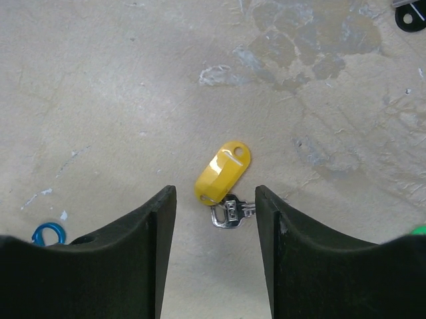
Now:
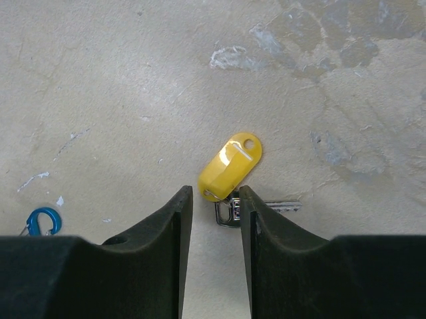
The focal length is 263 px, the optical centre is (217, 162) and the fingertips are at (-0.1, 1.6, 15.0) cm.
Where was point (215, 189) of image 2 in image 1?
[211, 194]
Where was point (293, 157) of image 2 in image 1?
[279, 160]
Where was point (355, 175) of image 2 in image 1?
[334, 173]
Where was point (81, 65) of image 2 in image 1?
[79, 87]
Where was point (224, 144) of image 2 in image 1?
[216, 153]
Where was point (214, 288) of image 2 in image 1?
[215, 286]
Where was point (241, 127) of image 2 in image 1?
[230, 137]
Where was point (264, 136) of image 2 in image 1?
[251, 143]
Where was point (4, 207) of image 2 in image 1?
[8, 225]
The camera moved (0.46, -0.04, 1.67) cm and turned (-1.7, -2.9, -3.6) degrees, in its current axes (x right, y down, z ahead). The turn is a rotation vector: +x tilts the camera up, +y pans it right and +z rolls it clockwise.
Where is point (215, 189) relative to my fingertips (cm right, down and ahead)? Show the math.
Match in image 1: (211, 194)
Lens distortion: small
Without the rotation = (211, 194) rotated by (1.7, 2.9, 3.6) degrees = (223, 186)
Disparity in x = 223 − 215 = 8 px, too small to triangulate
Estimated depth ≈ 16.2 cm
Right of the camera = (x − centre x) × depth ÷ focal length = (215 − 217) × 16.2 ÷ 263 = -0.1 cm
Down from the camera = (y − centre y) × depth ÷ focal length = (189 − 162) × 16.2 ÷ 263 = 1.7 cm
From the fingertips = (right, down, depth) − fingertips = (-0.1, 1.7, 16.2) − (-0.1, 1.6, 15.0) = (0.0, 0.1, 1.2) cm
Between the fingers? maybe
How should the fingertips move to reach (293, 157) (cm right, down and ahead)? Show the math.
Match in image 1: (279, 160)
Lens distortion: small
Without the rotation = (279, 160) rotated by (1.7, 2.9, 3.6) degrees = (294, 156)
Disparity in x = 294 − 293 = 1 px, too small to triangulate
Estimated depth ≈ 15.7 cm
Right of the camera = (x − centre x) × depth ÷ focal length = (293 − 217) × 15.7 ÷ 263 = 4.5 cm
Down from the camera = (y − centre y) × depth ÷ focal length = (157 − 162) × 15.7 ÷ 263 = -0.3 cm
From the fingertips = (right, down, depth) − fingertips = (4.5, -0.3, 15.7) − (-0.1, 1.6, 15.0) = (4.6, -1.9, 0.7) cm
Between the fingers? no
